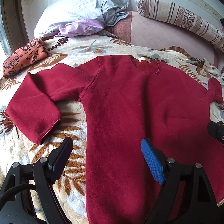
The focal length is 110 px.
the purple garment at column 80, row 28 observed depth: 373 millimeters
the spot at column 80, row 97 distance to camera: 216 millimeters
farther target (the spot at column 78, row 113, the orange floral cloth at column 25, row 55): the orange floral cloth at column 25, row 55
the spot at column 61, row 110/the spot at column 109, row 185 farther from lens: the spot at column 61, row 110
the spot at column 68, row 110 range from camera: 206 millimeters
distance camera to the spot at column 138, row 79: 255 millimeters
depth at the spot at column 179, row 160: 149 millimeters
3D distance between the spot at column 80, row 97 and the purple garment at column 80, row 28: 404 millimeters
